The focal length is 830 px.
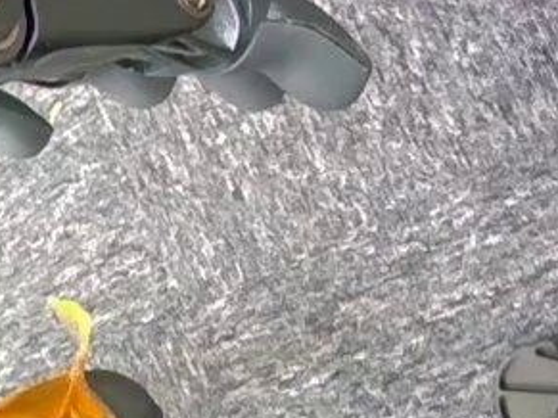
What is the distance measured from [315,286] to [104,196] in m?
0.21

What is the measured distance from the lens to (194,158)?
686 millimetres

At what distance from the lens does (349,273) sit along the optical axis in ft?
2.09

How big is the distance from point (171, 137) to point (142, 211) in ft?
0.23

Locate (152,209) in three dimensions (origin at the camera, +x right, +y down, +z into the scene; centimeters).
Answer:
(-10.9, 0.1, 70.3)

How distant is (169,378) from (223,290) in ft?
0.31

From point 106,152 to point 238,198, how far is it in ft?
0.44

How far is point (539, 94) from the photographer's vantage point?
58.1cm

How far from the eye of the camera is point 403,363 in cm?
62.3

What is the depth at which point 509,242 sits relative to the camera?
592mm

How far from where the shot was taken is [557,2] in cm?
57.6

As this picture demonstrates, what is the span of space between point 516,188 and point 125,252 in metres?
0.32

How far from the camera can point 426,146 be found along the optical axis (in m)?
0.61

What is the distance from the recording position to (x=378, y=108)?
62.4cm

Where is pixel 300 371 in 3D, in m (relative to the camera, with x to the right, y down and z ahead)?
(0.015, 0.129, 0.655)

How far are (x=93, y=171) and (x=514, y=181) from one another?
348mm

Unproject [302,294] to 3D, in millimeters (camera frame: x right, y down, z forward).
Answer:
(16, 68, 652)

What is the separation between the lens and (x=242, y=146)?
2.191 feet
